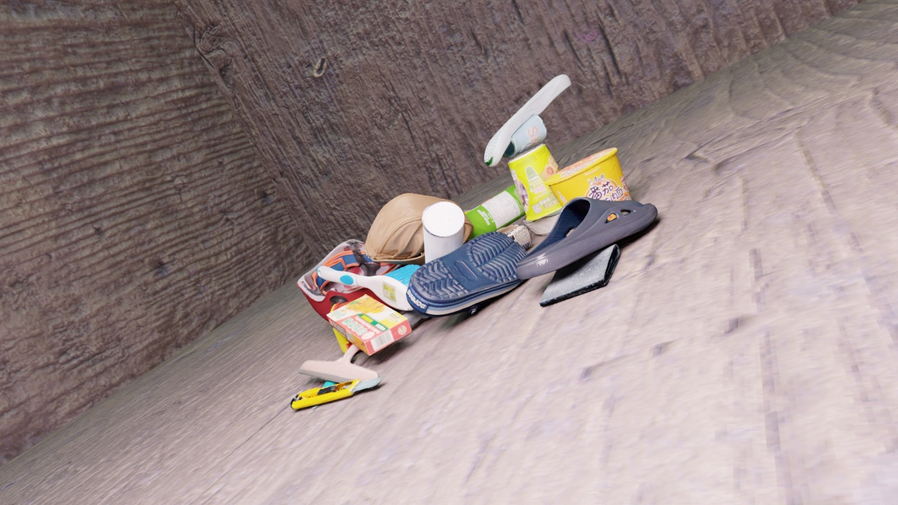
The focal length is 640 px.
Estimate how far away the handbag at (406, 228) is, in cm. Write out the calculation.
Edge pixels: (369, 228), (472, 228)
Physical size: about 18.9 cm
Size in the image = 472 - 369 = 103 px
Depth = focal length * physical size / size in the image = 640 * 18.9 / 103 = 117.4 cm
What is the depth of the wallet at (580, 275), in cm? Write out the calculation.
Edge pixels: (539, 304), (618, 245)
Physical size: about 13.3 cm
Size in the image = sqrt((618 - 539)^2 + (304 - 245)^2) = 99 px
Depth = focal length * physical size / size in the image = 640 * 13.3 / 99 = 86.0 cm
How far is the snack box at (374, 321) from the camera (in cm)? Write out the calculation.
Edge pixels: (334, 306), (388, 346)
Physical size: about 10.6 cm
Size in the image = sqrt((388 - 334)^2 + (346 - 306)^2) = 67 px
Depth = focal length * physical size / size in the image = 640 * 10.6 / 67 = 101.3 cm
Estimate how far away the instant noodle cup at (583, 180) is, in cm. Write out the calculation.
Edge pixels: (546, 183), (619, 162)
Physical size: about 13.5 cm
Size in the image = sqrt((619 - 546)^2 + (183 - 162)^2) = 76 px
Depth = focal length * physical size / size in the image = 640 * 13.5 / 76 = 113.7 cm
